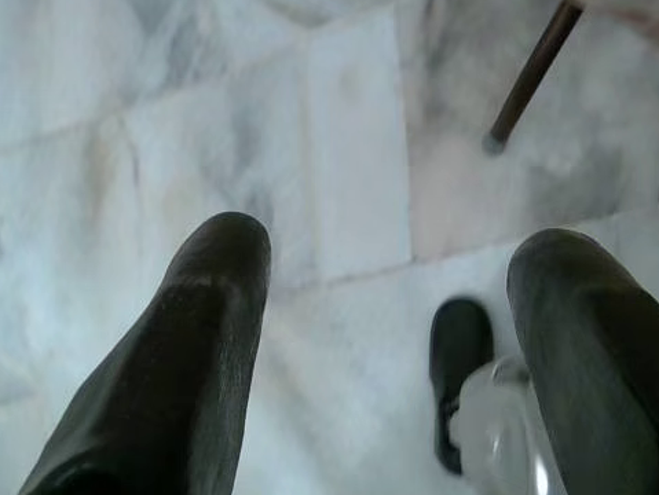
What is the distance between the camera and point (641,83)? I need it in centimetres. Tell me briefly. Roughly 63.4 centimeters.
Along the viewing direction, how far away is point (611,195)? I need it in centimetres. Answer in a sentence. It's about 63.5 centimeters away.
How do the thin dark board leg at pixel (531,74) and point (279,407) compare, which is closer to the camera? Answer in a sentence. The thin dark board leg at pixel (531,74) is closest.
In this picture, how far from the camera is point (392,443)? I need it in centimetres. Tell me briefly. Depth: 66.2 centimeters.
How far off is point (263,487) from whoever took this picture? I need it in centimetres. Tell me briefly. About 68.6 centimeters from the camera.
